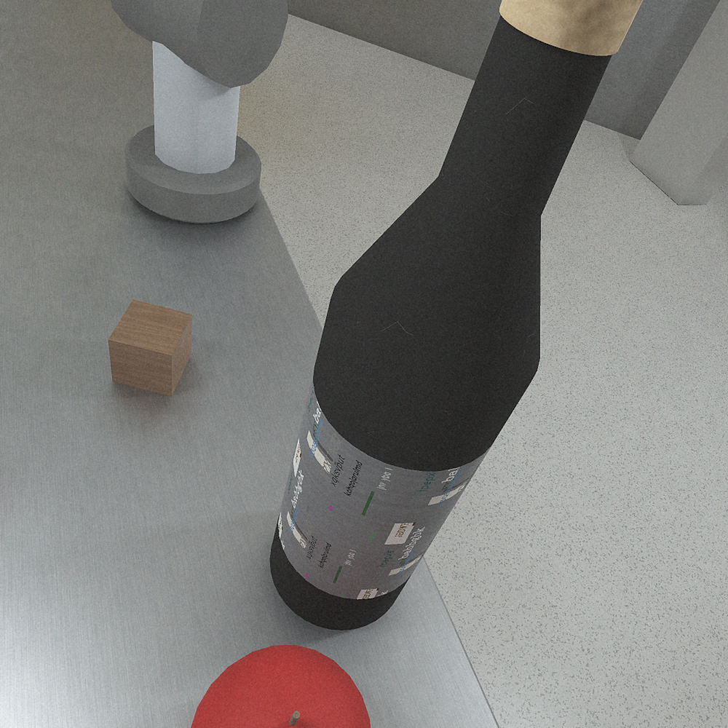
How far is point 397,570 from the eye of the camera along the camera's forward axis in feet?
0.93

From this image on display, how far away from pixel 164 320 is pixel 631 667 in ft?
3.32

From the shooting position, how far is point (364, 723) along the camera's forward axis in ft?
0.81

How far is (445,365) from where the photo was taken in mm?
188

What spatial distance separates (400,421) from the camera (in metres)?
0.20

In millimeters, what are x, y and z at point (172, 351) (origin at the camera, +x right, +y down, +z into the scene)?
(-116, -8, 378)

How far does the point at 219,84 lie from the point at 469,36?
244.5cm

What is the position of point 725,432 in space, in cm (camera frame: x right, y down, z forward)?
(86.0, 16.2, 149.3)

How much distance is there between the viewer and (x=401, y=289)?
0.19 metres

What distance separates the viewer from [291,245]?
1.62 m

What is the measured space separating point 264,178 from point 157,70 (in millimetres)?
1375

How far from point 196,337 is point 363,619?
0.741ft

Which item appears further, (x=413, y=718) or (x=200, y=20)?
(x=200, y=20)

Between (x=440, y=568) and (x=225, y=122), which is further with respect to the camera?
(x=440, y=568)

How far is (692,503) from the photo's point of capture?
1.32 meters

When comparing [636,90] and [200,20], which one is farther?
[636,90]

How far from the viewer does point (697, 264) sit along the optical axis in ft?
6.61

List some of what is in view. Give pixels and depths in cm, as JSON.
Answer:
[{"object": "bottle", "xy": [437, 325], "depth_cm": 18.4}]
